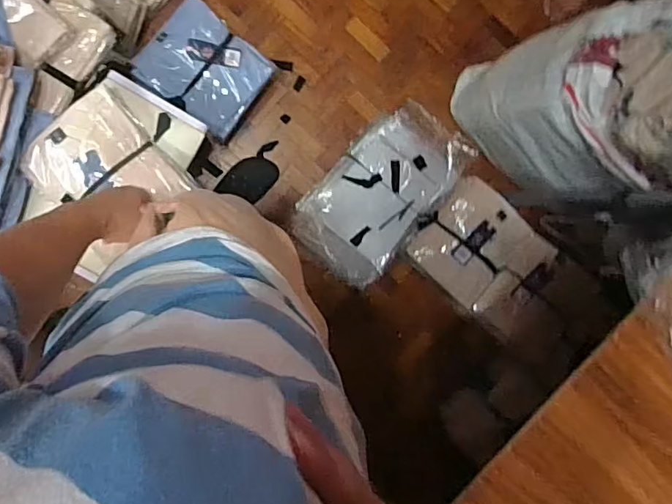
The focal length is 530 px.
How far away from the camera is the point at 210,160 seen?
4.365 ft

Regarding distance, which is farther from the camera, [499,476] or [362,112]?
[362,112]

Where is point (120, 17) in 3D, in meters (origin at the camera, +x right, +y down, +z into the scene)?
(-0.487, -0.532, 1.106)

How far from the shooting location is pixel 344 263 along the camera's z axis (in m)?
1.313

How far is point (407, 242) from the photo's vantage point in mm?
1336

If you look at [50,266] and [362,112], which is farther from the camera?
[362,112]

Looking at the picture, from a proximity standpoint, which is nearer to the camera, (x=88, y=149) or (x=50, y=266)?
(x=50, y=266)

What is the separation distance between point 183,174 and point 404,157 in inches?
22.91

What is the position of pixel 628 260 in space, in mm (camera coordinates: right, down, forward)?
(330, 5, 648)

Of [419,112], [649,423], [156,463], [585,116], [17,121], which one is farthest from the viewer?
[419,112]

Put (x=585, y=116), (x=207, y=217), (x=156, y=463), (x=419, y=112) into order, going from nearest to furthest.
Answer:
(x=156, y=463), (x=207, y=217), (x=585, y=116), (x=419, y=112)

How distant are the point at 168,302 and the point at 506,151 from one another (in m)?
1.129

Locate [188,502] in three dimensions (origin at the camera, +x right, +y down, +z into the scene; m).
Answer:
(-0.051, 0.084, 0.183)

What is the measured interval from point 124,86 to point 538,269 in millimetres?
1040

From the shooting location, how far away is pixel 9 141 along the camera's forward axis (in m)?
0.784

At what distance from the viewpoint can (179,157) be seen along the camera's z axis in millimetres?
982

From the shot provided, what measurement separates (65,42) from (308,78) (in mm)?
660

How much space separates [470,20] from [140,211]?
45.34 inches

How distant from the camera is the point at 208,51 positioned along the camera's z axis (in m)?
1.087

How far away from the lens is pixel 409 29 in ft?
4.483

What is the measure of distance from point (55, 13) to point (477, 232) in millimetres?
1007

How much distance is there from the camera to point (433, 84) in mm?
1397

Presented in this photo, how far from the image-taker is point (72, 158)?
0.863 meters
